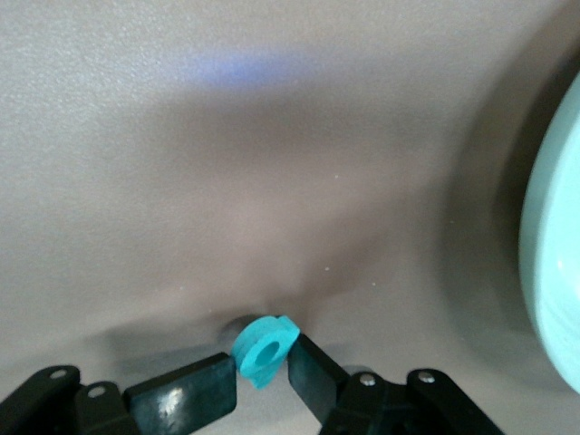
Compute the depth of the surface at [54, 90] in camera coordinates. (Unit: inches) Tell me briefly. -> The range from the camera to the surface at [54, 90] is 4.2 inches.
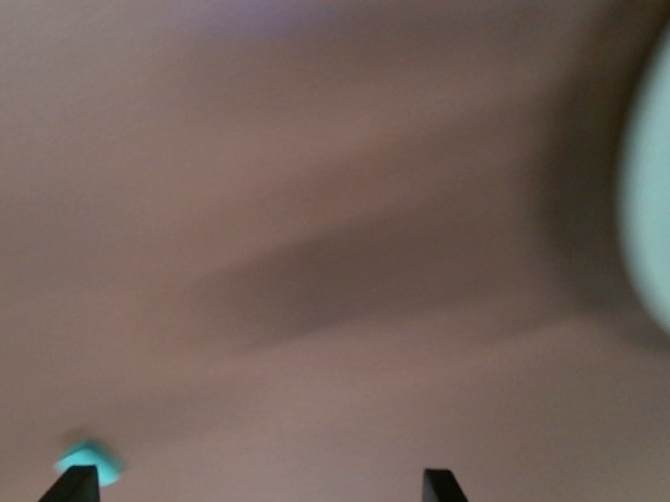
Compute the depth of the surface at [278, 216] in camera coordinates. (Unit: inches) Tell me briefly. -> The range from the camera to the surface at [278, 216] is 8.5 inches.
